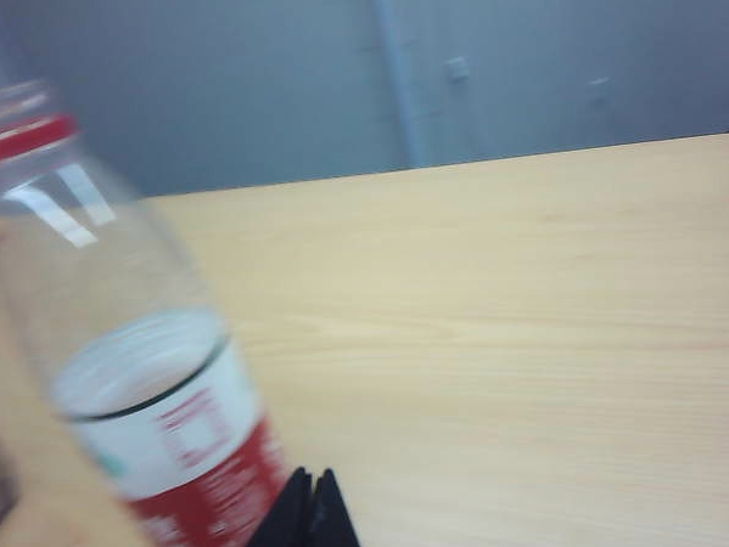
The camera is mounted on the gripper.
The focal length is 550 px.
Does the surface at column 540, row 86 appear deeper in the image than the surface at column 282, row 172?
A) No
B) Yes
A)
Can you tell me whether the surface at column 700, row 374 or the surface at column 534, row 209 is closer to the camera?
A) the surface at column 700, row 374
B) the surface at column 534, row 209
A)
Is the camera closer to the surface at column 601, row 512 than to the surface at column 660, row 78?
A) No
B) Yes
B)
What is the distance between the camera and the surface at column 216, row 198?
A) 11.0 cm
B) 42.7 cm
C) 21.6 cm
D) 84.1 cm
D)
